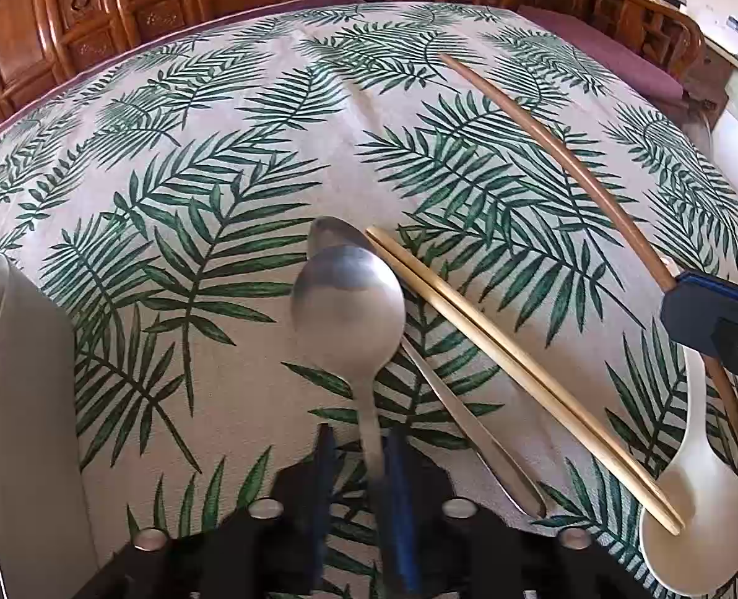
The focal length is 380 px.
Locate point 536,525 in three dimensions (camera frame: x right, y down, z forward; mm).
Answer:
(60, 78, 108)

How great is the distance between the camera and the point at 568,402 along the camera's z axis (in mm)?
128

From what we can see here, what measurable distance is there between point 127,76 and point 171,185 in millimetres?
289

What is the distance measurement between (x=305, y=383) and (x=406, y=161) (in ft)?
0.443

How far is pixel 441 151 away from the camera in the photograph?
0.209 meters

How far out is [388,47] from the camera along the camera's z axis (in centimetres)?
31.0

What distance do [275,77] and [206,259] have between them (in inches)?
7.75

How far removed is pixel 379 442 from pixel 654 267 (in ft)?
0.349

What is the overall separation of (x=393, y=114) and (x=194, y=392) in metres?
0.208

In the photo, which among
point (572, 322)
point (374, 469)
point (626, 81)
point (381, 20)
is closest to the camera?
point (374, 469)

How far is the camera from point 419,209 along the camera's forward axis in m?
0.185

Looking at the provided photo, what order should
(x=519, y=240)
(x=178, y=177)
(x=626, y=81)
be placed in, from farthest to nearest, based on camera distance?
1. (x=626, y=81)
2. (x=178, y=177)
3. (x=519, y=240)

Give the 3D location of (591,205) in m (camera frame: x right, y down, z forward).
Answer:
(0.132, -0.059, 0.195)

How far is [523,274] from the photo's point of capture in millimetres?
165

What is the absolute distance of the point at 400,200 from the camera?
189 mm

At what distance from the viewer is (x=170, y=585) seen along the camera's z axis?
0.051 meters

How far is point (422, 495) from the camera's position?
80 mm

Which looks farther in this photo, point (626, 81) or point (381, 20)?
point (626, 81)

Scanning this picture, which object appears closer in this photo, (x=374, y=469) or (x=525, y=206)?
(x=374, y=469)

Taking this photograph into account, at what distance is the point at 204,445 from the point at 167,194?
0.148 metres

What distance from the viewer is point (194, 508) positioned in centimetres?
11.0

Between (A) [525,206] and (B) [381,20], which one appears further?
(B) [381,20]

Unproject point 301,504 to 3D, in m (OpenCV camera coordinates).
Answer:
(-0.015, 0.045, 0.075)
